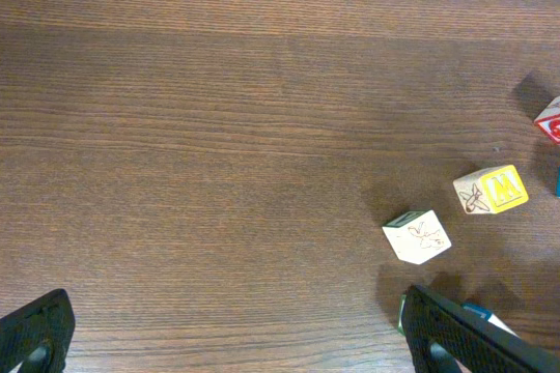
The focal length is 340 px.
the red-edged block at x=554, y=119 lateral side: right
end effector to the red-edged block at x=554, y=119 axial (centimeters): 20.1
